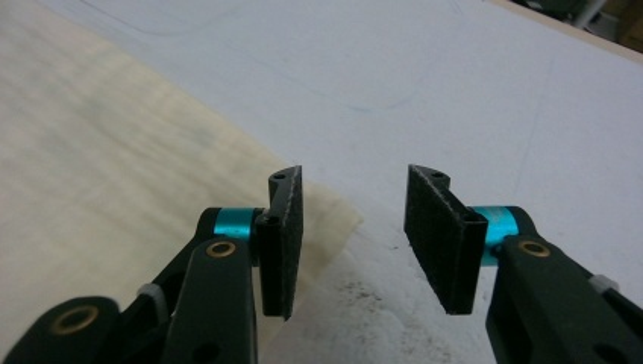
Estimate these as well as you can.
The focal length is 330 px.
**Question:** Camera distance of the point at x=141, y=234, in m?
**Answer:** around 0.128 m

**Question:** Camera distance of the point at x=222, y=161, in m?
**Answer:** around 0.150 m

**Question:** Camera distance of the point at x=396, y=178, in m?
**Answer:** around 0.161 m

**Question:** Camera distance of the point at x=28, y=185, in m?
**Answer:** around 0.133 m

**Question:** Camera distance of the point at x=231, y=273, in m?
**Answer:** around 0.060 m

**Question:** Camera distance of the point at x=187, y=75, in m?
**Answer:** around 0.183 m

